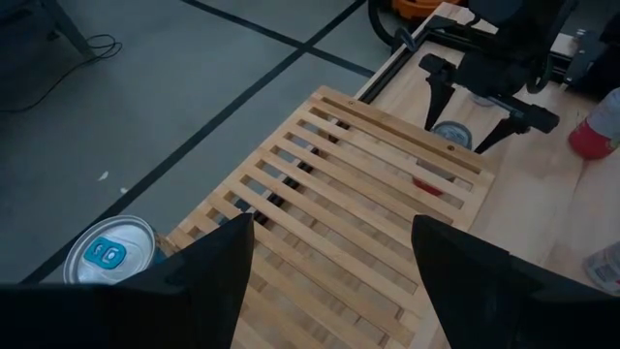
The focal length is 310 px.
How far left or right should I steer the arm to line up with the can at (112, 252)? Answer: Something like 12.7cm to the left.
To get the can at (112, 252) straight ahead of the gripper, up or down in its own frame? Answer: Move down.
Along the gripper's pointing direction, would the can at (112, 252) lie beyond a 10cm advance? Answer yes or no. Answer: No
